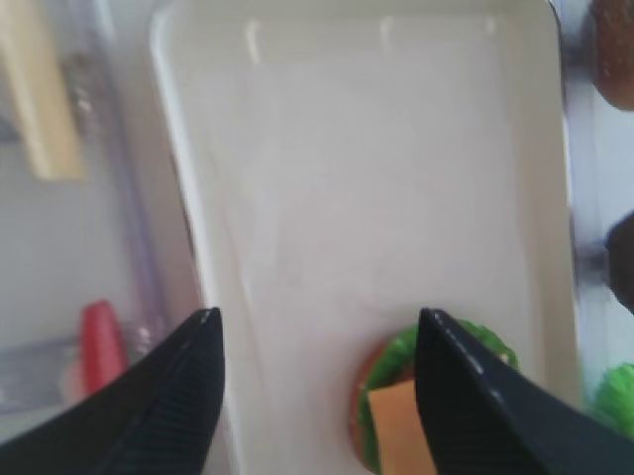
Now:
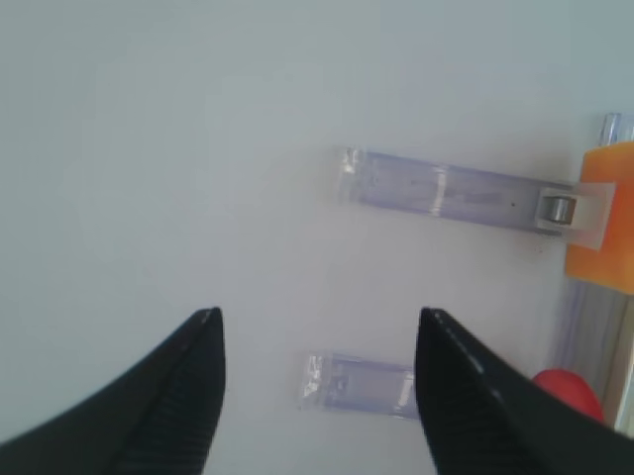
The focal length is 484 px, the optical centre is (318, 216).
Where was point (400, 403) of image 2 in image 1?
out of view
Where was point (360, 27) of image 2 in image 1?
out of view
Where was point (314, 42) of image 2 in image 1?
out of view
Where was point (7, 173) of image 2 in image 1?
out of view
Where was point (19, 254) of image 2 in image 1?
out of view
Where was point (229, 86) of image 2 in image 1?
out of view
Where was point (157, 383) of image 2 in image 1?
on the gripper
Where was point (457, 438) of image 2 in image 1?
on the gripper
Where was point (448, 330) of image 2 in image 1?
on the gripper
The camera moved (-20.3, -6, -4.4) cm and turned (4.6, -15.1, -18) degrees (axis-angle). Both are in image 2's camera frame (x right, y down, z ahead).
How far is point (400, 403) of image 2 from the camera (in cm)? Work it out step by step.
Match in image 1: out of view, so can't triangulate
Depth: about 33.6 cm
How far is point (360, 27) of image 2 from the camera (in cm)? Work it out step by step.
Match in image 1: out of view, so can't triangulate
Depth: about 31.5 cm
